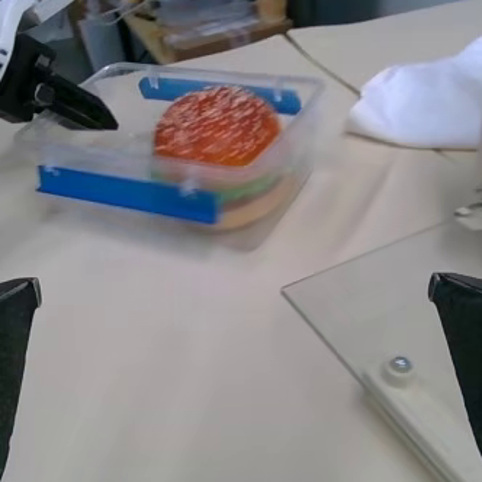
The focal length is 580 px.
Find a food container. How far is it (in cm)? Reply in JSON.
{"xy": [109, 167], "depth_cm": 37.2}
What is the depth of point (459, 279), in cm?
9.6
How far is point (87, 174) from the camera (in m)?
0.378
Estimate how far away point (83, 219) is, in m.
0.430
